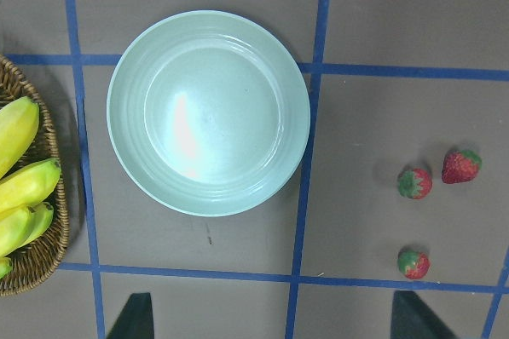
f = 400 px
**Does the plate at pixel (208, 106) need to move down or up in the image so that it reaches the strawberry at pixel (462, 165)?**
down

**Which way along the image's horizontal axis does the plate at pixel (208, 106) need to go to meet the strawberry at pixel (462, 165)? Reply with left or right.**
right

